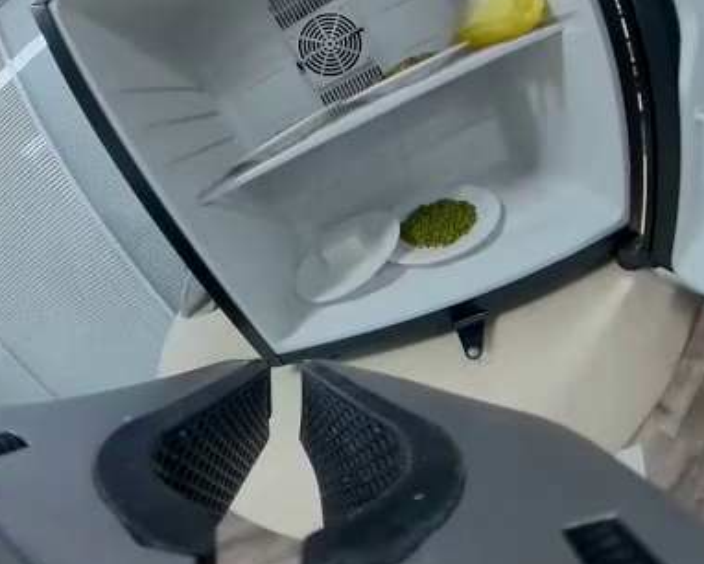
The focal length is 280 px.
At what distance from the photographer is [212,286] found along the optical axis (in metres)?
0.245

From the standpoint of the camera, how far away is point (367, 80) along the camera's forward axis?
0.997 feet

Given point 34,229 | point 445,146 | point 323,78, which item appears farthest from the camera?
point 34,229

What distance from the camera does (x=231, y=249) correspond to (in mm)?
257

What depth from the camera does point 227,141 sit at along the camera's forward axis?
0.304 metres

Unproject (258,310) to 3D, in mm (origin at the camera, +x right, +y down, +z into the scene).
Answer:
(-94, 31, 276)

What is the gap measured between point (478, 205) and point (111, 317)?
155.6cm

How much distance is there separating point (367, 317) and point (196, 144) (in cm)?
25.8

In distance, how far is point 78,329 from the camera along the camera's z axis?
1.026 meters

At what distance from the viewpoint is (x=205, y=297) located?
54.1 centimetres

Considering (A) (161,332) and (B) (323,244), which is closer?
(B) (323,244)

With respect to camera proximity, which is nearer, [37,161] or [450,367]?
[450,367]

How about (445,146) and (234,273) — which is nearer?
(234,273)

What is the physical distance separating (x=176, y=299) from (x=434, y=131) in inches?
51.01

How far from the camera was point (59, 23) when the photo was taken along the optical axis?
0.272ft

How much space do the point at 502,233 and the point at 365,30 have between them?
0.289m

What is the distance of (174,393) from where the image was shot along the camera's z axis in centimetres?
7.2

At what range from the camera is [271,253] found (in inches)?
13.07

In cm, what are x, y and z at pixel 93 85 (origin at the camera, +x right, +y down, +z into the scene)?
(-20.1, -15.2, 12.4)

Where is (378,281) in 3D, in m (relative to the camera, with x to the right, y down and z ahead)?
(0.029, -0.001, 0.309)

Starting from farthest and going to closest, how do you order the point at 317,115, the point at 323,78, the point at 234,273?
the point at 323,78 → the point at 234,273 → the point at 317,115

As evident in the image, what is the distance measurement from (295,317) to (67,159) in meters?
1.318

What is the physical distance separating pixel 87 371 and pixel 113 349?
270 millimetres
